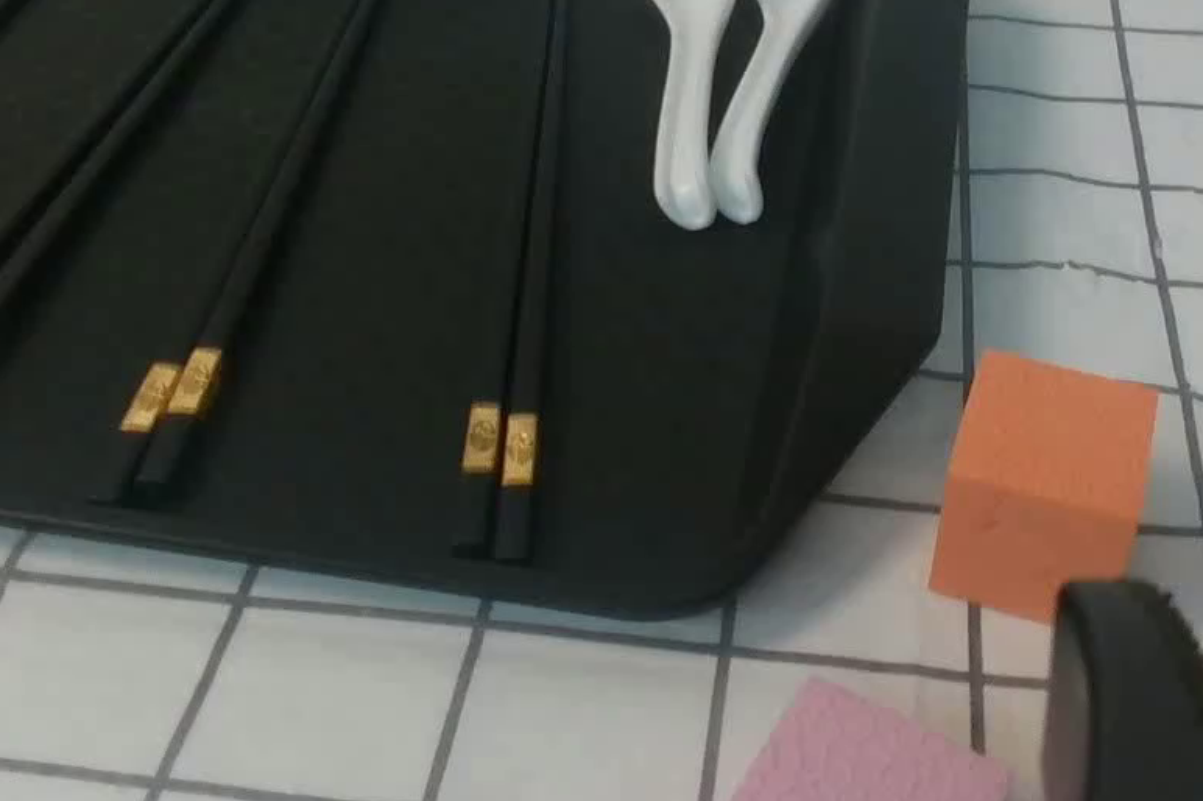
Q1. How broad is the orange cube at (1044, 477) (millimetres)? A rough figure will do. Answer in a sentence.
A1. It measures about 36 mm.

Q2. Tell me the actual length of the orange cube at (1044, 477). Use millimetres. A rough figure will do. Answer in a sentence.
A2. It's about 52 mm long.

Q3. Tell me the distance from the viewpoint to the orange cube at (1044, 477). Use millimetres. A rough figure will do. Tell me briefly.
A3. Depth: 269 mm.

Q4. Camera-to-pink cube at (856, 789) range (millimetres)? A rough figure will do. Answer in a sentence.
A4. The depth is 233 mm.

